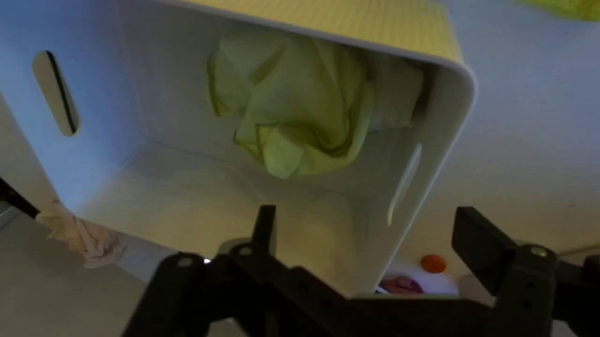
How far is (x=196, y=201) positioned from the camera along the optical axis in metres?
0.465

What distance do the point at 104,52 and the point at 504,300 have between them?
46.1 centimetres

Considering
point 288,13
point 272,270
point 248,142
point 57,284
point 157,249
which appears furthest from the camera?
point 57,284

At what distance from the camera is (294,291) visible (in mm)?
89

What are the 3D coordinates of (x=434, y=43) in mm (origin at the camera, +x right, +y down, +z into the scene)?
(83, -79, 213)

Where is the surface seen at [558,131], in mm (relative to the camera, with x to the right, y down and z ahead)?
(267, -41, 357)

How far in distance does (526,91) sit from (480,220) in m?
0.270

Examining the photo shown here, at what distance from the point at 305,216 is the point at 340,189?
0.219ft

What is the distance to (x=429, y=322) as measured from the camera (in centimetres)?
8.6

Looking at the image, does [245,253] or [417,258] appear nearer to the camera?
[245,253]

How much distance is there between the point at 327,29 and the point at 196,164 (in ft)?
1.193

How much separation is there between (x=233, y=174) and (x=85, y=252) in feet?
1.426

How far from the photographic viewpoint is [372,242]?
15.19 inches

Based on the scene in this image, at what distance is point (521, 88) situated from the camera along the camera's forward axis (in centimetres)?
34.0

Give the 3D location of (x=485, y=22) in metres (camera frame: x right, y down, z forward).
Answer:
(0.167, -0.135, 0.313)

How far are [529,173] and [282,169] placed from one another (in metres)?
0.285

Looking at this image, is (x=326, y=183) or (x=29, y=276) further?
(x=29, y=276)

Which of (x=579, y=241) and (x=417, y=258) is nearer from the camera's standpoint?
(x=579, y=241)

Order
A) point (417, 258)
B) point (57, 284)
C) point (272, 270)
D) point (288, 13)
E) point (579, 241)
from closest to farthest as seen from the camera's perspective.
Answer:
point (272, 270), point (288, 13), point (579, 241), point (417, 258), point (57, 284)

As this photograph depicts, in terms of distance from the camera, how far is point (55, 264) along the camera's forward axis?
5.039 ft

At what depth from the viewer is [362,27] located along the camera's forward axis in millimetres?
216

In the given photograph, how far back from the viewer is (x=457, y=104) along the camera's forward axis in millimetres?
215

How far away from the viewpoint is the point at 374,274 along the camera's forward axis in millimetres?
341
